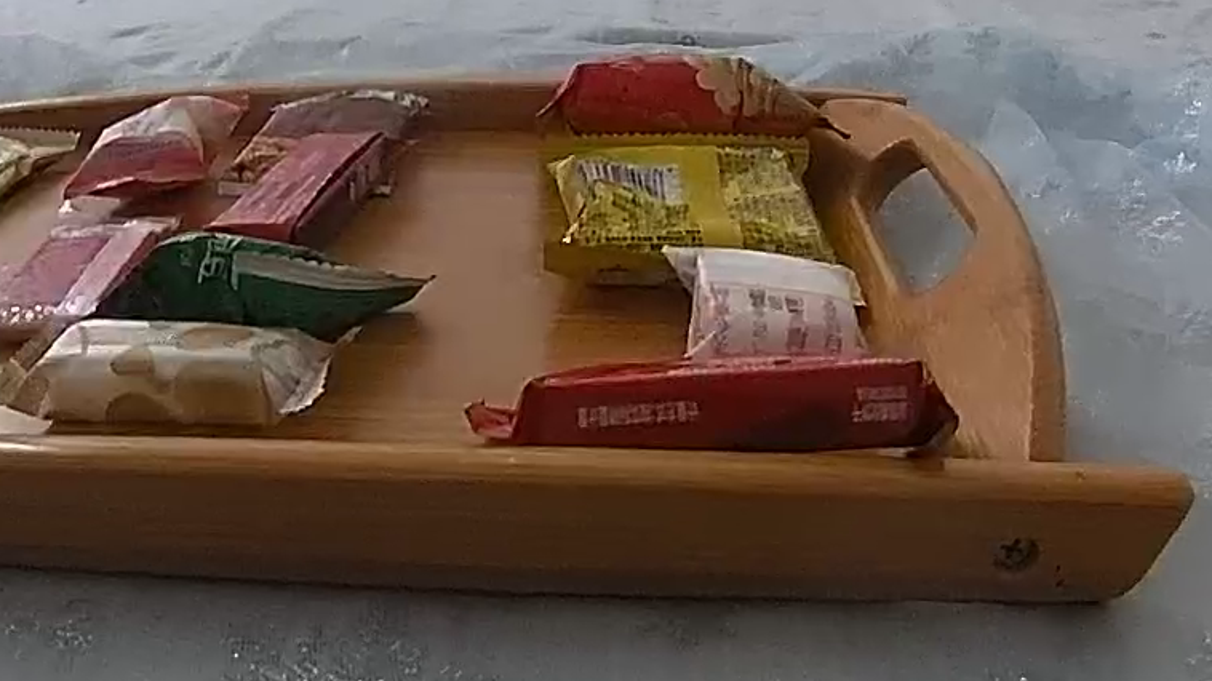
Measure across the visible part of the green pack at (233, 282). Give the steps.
Real size ≈ 6.1 cm
Endpoints: (136, 271), (406, 302)
Size in pixels = sqrt((406 - 136)^2 + (302 - 271)^2) = 272 px
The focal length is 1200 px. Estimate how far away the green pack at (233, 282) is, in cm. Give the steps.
Depth = focal length * real size / size in pixels = 1200 * 6.1 / 272 = 26.9 cm
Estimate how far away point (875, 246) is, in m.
0.299
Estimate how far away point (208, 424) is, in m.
0.231
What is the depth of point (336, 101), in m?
0.380
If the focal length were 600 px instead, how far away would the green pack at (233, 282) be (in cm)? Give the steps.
Depth = focal length * real size / size in pixels = 600 * 6.1 / 272 = 13.5 cm
